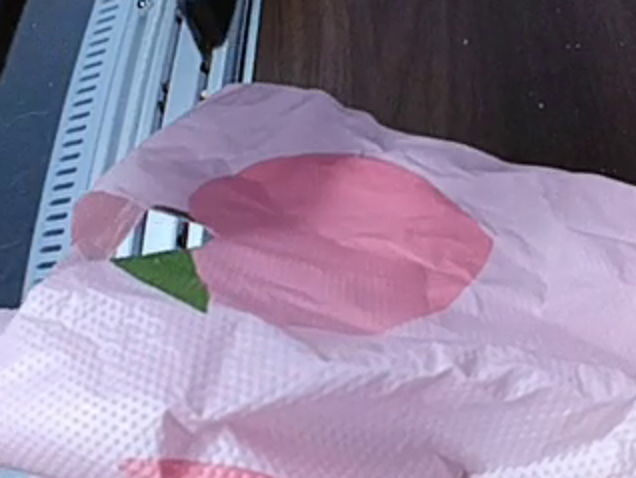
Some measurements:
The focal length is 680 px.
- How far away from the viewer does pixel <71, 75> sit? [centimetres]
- 46.8cm.
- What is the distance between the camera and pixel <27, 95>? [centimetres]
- 47.7cm.
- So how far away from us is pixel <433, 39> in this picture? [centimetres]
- 37.7cm.
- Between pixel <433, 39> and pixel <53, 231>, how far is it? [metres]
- 0.262m.
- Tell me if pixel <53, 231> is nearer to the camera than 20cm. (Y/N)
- N.
